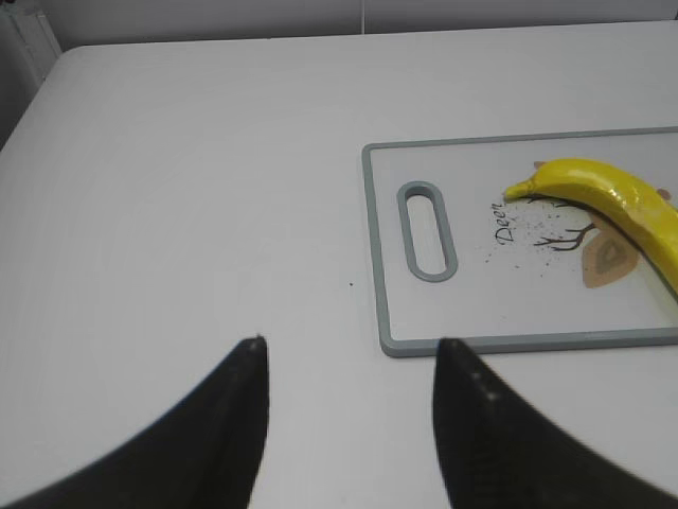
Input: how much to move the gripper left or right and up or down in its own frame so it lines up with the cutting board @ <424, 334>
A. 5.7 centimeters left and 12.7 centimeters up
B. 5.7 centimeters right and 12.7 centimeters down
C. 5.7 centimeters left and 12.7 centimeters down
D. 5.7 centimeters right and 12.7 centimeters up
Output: B. 5.7 centimeters right and 12.7 centimeters down
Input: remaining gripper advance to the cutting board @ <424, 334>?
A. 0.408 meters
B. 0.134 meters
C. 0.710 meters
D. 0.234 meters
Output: D. 0.234 meters
